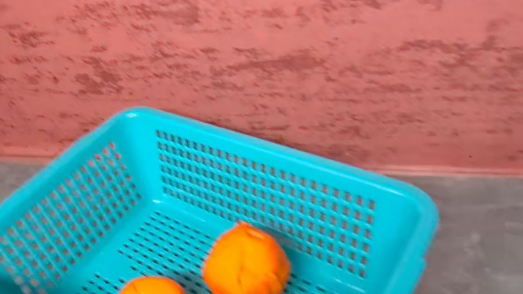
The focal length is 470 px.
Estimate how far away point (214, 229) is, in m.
0.529
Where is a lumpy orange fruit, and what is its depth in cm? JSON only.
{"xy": [249, 270], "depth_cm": 40.2}
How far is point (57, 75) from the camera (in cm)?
60.9
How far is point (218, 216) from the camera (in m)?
0.524
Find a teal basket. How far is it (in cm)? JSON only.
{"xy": [124, 212], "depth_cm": 54.8}
